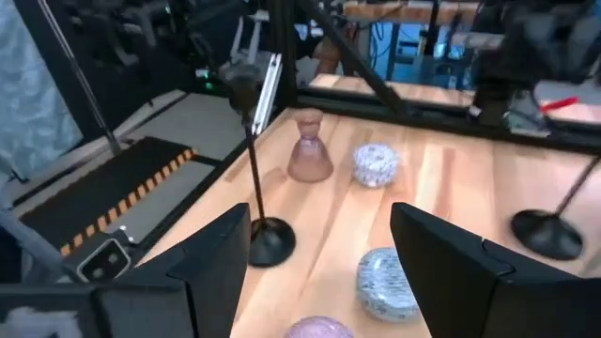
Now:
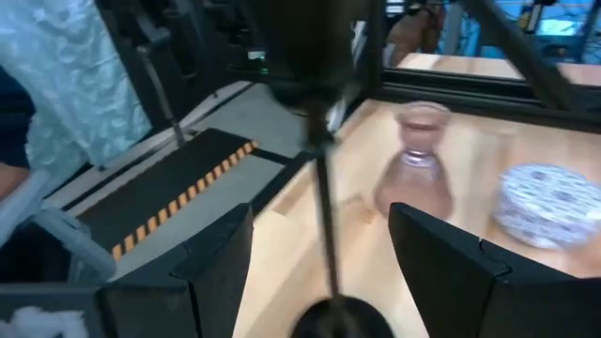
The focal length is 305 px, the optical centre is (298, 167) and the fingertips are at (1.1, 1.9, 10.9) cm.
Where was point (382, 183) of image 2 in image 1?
[291, 159]
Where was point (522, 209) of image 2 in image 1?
[360, 166]
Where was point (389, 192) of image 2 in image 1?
[294, 163]
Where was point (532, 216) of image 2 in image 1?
[365, 169]
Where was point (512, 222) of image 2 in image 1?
[357, 174]
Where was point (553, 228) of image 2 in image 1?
[375, 174]
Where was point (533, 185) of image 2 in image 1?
[367, 153]
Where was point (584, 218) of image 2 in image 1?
[389, 167]
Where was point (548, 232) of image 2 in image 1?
[373, 177]
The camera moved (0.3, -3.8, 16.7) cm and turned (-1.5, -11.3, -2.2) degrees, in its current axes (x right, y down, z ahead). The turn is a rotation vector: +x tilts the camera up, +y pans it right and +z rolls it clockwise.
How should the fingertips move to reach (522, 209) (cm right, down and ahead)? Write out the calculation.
Same point in image 1: (360, 166)
Lens distortion: small
Corrected for the turn = (360, 166) rotated by (1.5, 11.3, 2.2) degrees = (426, 161)
Parallax in x = 426 - 522 = -96 px
Pixels from centre = 426 - 298 = 128 px
Depth = (focal length * move right - pixels from centre * move ahead) / parallax = (305 * 0.3 - 128 * 16.7) / (-96) = (91.5 - 2137.6) / (-96) = -2046.1 / (-96) = 21.3 cm
Right of the camera: about 15.8 cm
Down from the camera: about 3.0 cm
From the fingertips = (right, down, depth) - fingertips = (15.8, 3.0, 21.3) - (1.1, 1.9, 10.9) = (14.7, 1.1, 10.4) cm
Between the fingers? no
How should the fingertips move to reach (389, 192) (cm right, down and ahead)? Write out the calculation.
Same point in image 1: (294, 163)
Lens distortion: small
Corrected for the turn = (294, 163) rotated by (1.5, 11.3, 2.2) degrees = (355, 156)
Parallax in y = 156 - 192 = -36 px
Pixels from centre = 156 - 167 = -11 px
Depth = (focal length * move down - pixels from centre * move ahead) / parallax = (305 * (-3.8) - (-11) * 16.7) / (-36) = (-1159 - (-183.7)) / (-36) = -975.3 / (-36) = 27.1 cm
Right of the camera = (x - centre x) * depth / focal length = (389 - 298) * 27.1 / 305 = 8.1 cm
Down from the camera = (y - centre y) * depth / focal length = (192 - 167) * 27.1 / 305 = 2.2 cm
From the fingertips = (right, down, depth) - fingertips = (8.1, 2.2, 27.1) - (1.1, 1.9, 10.9) = (7.0, 0.3, 16.2) cm
Between the fingers? no
